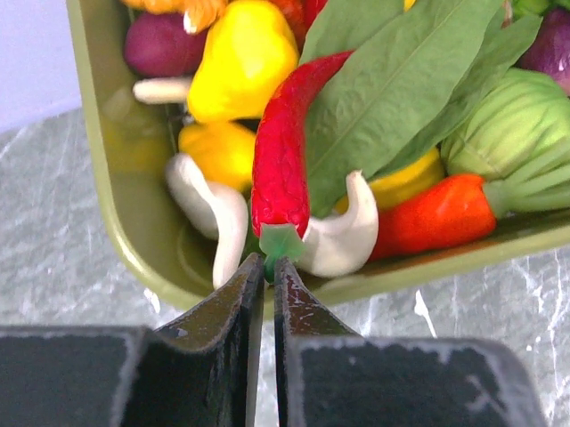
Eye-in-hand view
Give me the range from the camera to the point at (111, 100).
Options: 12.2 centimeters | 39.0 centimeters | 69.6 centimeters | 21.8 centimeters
21.8 centimeters

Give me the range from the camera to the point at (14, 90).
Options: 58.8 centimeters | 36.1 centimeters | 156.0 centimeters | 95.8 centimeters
36.1 centimeters

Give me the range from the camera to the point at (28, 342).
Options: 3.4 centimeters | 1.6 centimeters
3.4 centimeters

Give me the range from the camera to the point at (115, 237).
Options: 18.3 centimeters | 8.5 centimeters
18.3 centimeters

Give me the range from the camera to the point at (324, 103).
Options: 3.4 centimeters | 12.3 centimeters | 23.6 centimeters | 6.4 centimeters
23.6 centimeters

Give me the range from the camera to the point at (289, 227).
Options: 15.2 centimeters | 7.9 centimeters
15.2 centimeters

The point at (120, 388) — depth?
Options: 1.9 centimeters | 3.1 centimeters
3.1 centimeters

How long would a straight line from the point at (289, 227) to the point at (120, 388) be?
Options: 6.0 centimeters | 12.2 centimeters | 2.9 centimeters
12.2 centimeters

